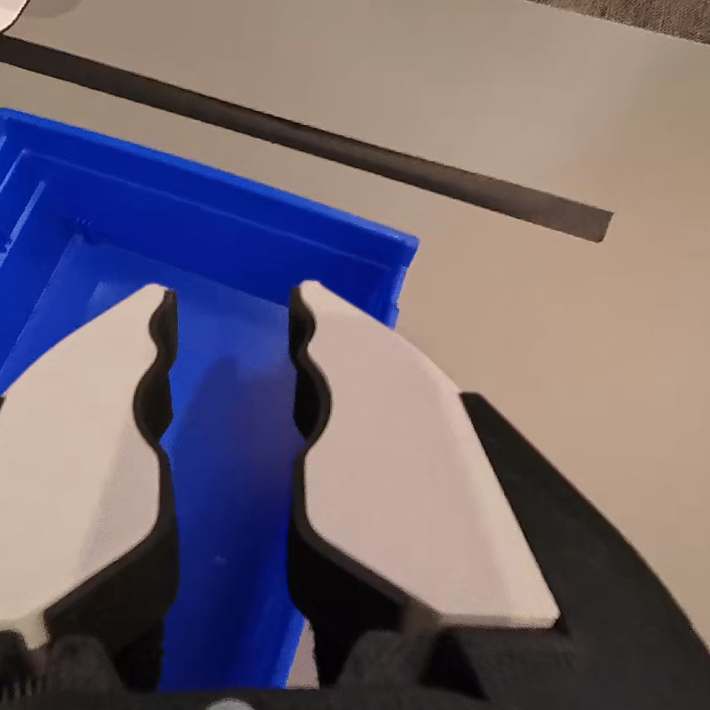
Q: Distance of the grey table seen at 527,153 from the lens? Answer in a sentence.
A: In camera coordinates, the grey table seen at 527,153 has a depth of 41.4 cm.
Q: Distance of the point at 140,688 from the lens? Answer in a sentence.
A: In camera coordinates, the point at 140,688 has a depth of 28.6 cm.
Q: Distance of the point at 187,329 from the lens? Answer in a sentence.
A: In camera coordinates, the point at 187,329 has a depth of 34.2 cm.
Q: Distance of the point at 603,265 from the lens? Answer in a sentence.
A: In camera coordinates, the point at 603,265 has a depth of 39.8 cm.
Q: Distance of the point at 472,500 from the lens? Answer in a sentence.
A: In camera coordinates, the point at 472,500 has a depth of 8.3 cm.
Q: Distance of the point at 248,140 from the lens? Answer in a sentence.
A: In camera coordinates, the point at 248,140 has a depth of 38.7 cm.
